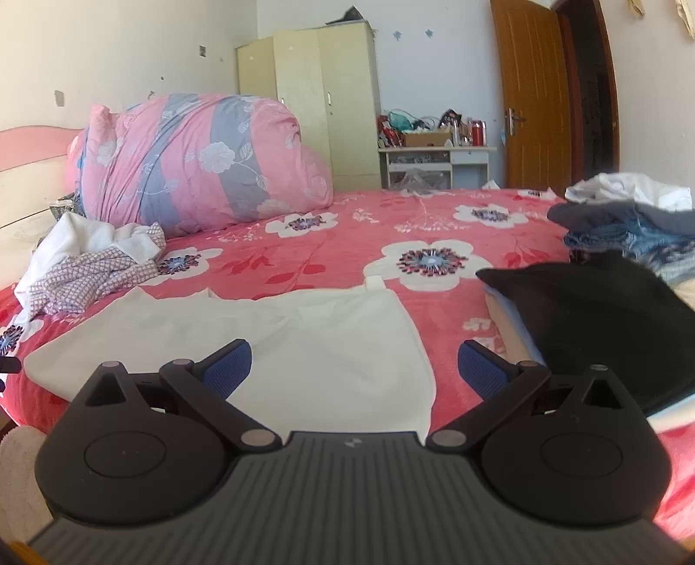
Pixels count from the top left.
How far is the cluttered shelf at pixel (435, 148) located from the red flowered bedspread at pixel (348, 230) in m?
1.57
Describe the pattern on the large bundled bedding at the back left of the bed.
It has pink and grey-blue stripes with pale flowers.
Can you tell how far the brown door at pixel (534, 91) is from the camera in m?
1.91
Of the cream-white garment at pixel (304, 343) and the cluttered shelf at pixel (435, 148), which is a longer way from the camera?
cluttered shelf
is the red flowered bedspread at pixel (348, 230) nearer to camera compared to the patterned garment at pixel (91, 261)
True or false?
False.
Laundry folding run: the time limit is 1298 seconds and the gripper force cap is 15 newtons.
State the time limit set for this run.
1298 seconds
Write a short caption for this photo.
Robot gripper facing laundry on a bed
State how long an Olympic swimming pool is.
50 metres
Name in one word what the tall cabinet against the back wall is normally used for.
Storage
